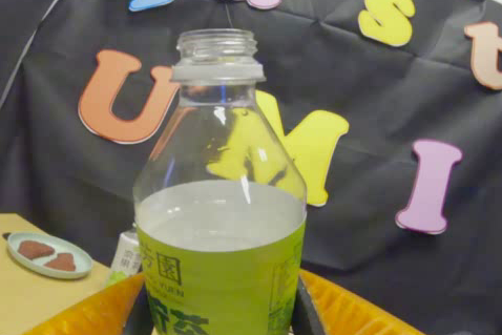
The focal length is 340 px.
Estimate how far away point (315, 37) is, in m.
0.928
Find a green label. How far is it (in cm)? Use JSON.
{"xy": [220, 292], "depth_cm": 9.8}
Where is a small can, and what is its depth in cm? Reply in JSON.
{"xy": [126, 266], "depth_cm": 57.5}
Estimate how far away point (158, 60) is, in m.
0.976
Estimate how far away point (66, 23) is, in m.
1.040
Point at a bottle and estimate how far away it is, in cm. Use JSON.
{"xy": [220, 189], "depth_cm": 10.3}
